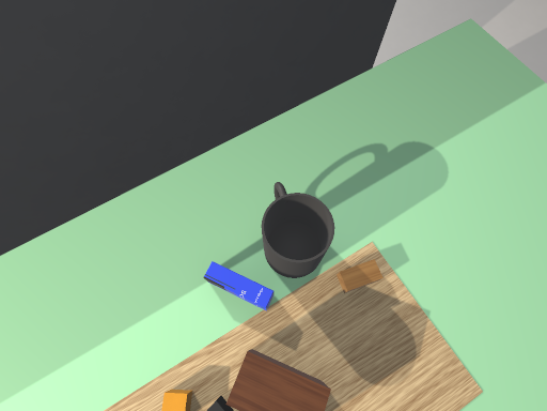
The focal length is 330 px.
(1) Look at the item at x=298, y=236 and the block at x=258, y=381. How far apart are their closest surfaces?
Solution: 0.105 m.
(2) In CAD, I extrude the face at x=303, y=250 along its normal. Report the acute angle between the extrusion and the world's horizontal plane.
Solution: 90 deg.
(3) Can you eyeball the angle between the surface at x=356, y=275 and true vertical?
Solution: 90 deg.
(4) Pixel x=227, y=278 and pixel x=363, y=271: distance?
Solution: 0.185 m.
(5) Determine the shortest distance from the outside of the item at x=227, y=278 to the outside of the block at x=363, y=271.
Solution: 0.094 m.
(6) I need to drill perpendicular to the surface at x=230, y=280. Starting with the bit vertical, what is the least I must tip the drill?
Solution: 0 deg.
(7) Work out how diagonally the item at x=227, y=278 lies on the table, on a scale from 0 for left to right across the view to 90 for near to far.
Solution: 25 deg.
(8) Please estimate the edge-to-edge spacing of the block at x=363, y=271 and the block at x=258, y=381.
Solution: 0.115 m.
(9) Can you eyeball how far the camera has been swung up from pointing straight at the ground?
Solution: 22 deg.
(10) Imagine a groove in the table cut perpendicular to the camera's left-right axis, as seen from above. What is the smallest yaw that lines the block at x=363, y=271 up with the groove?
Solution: 72 deg.
